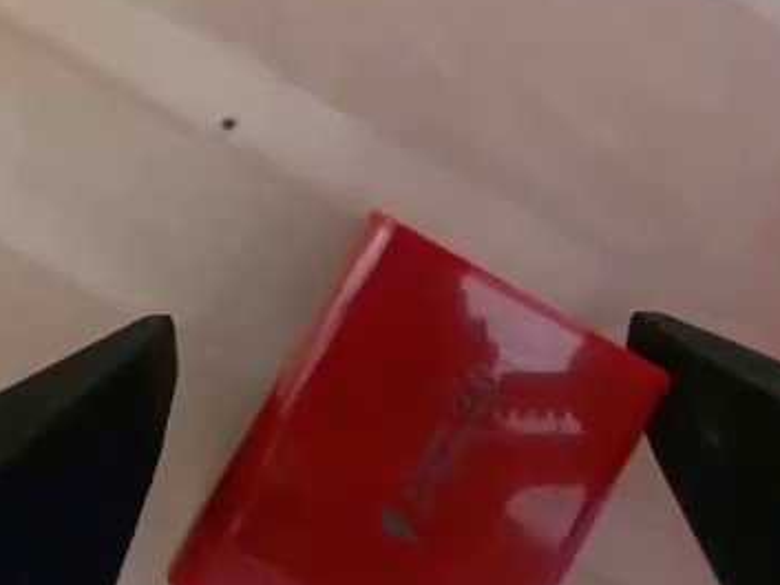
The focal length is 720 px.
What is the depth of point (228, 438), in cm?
11.4
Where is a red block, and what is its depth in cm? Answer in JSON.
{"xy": [407, 500], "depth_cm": 8.7}
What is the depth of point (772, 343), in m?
0.116
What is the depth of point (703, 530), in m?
0.089
